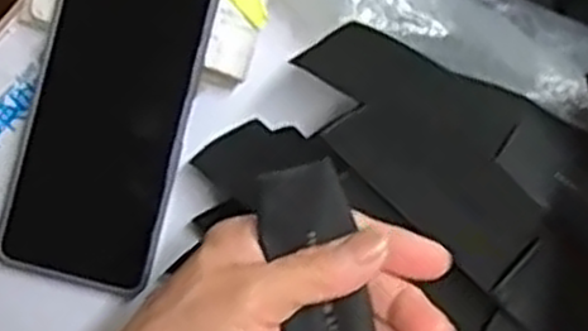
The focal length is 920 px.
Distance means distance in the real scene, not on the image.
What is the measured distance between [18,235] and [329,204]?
0.605 feet

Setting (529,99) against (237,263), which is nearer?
(237,263)

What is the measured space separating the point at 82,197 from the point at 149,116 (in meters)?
0.054

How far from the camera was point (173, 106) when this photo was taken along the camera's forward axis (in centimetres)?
46.6

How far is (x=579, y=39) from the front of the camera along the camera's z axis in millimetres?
484

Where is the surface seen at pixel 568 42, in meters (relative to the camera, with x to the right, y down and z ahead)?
(0.138, -0.062, 0.477)

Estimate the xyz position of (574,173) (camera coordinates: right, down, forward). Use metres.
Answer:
(0.125, 0.004, 0.425)

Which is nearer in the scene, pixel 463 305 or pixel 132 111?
pixel 463 305

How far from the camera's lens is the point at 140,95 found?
46.6 centimetres

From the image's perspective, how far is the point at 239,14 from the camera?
47.3 centimetres

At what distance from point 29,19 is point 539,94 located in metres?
0.258

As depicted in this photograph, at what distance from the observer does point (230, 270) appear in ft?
1.081

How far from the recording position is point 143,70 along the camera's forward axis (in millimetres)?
465

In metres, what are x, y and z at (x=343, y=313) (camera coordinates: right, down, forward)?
(0.019, 0.057, 0.353)

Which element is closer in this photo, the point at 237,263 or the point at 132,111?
the point at 237,263

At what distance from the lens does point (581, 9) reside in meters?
0.497

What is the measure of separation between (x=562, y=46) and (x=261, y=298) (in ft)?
0.775

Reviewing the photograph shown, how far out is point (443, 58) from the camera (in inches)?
17.70

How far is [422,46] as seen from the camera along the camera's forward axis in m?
0.454

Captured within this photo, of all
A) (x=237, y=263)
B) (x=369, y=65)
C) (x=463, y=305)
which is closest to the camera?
(x=237, y=263)

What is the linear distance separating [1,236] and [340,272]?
7.77 inches

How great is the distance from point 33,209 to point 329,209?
0.179 m

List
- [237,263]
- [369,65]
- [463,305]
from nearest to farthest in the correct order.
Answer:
[237,263], [463,305], [369,65]
